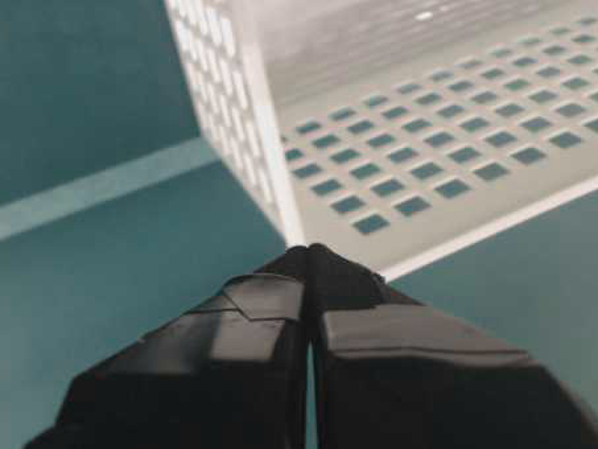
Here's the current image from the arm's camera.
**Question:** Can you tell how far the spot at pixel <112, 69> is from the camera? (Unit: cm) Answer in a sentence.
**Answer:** The distance between the lens and the spot at pixel <112, 69> is 31.7 cm.

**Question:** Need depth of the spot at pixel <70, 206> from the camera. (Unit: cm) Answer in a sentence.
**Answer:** The spot at pixel <70, 206> is at a depth of 33.0 cm.

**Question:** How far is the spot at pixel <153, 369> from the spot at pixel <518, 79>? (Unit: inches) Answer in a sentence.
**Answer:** The spot at pixel <153, 369> and the spot at pixel <518, 79> are 10.6 in apart.

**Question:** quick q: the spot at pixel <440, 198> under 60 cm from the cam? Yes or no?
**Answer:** Yes

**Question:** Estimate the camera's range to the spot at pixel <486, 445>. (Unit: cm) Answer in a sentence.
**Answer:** The spot at pixel <486, 445> appears at a camera distance of 8.9 cm.

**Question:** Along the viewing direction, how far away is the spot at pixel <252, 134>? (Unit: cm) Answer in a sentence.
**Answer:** Seen from the camera, the spot at pixel <252, 134> lies at a depth of 23.5 cm.

